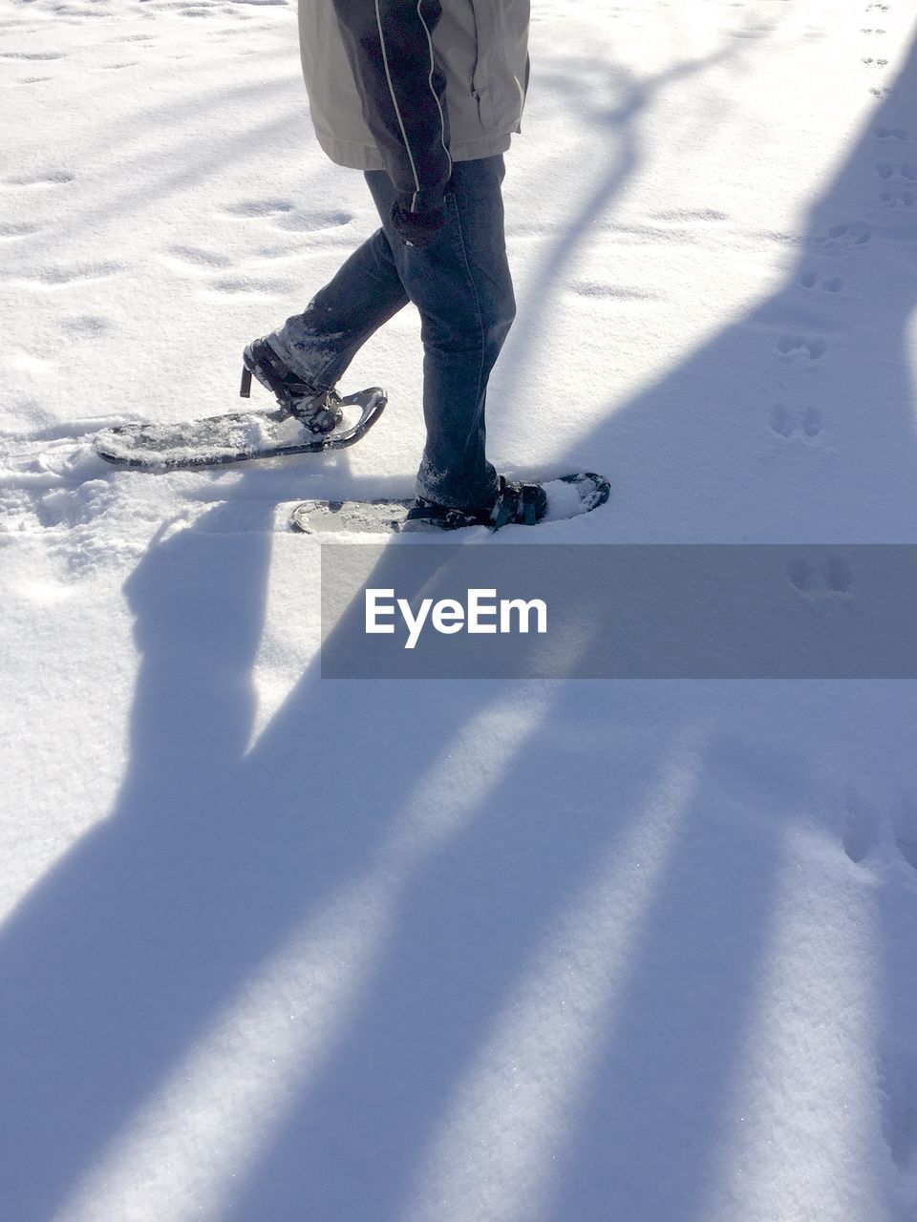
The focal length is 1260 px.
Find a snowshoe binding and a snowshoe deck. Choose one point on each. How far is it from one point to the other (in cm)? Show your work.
Snowshoe binding: pixel (290, 389), depth ≈ 276.8 cm
Snowshoe deck: pixel (395, 511), depth ≈ 270.1 cm
Offset across the image ≈ 36.0 cm
Depth offset = 276.8 - 270.1 = 6.7 cm
Straight-line distance = √(offset across the image² + depth offset²) = √(36.0² + 6.7²) = 36.6 cm
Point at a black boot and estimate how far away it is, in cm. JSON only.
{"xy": [488, 515], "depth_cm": 264.3}
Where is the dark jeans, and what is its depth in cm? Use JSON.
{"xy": [446, 323], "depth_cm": 234.9}
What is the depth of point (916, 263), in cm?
346.7
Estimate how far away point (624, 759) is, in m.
2.192
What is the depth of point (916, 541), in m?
2.600
